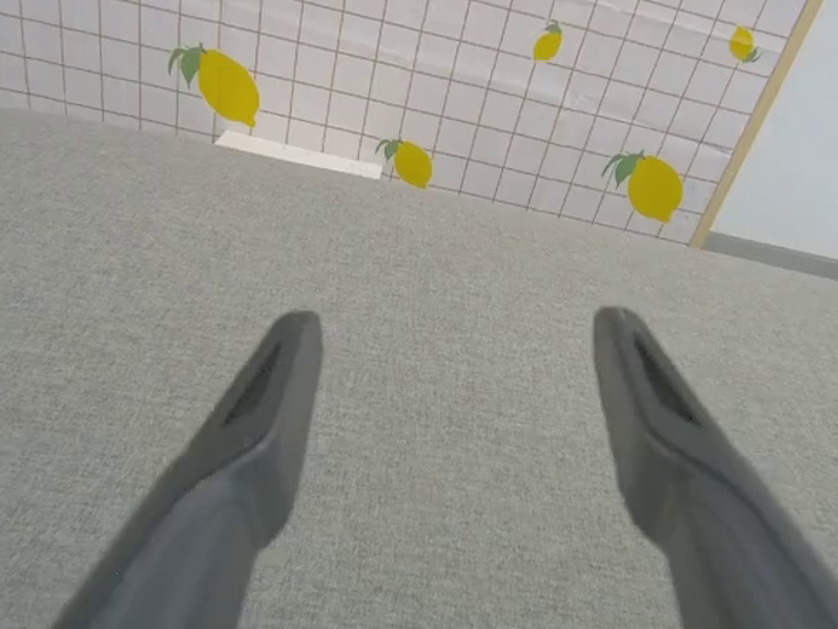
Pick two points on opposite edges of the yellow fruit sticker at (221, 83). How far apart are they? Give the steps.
True span ≈ 11.1 cm
Edges: (179, 47), (255, 111)
Apparent span = √((255 − 179)² + (111 − 47)²) = 99 px
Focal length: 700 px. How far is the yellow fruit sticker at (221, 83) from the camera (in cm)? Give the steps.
Depth = focal length × true span / apparent span = 700 × 11.1 / 99 = 78.5 cm
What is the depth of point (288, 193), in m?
0.377
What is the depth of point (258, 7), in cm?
77.9
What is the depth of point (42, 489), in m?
0.200
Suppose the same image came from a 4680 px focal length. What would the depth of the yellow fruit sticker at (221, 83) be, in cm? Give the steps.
Depth = focal length × true span / apparent span = 4680 × 11.1 / 99 = 524.7 cm
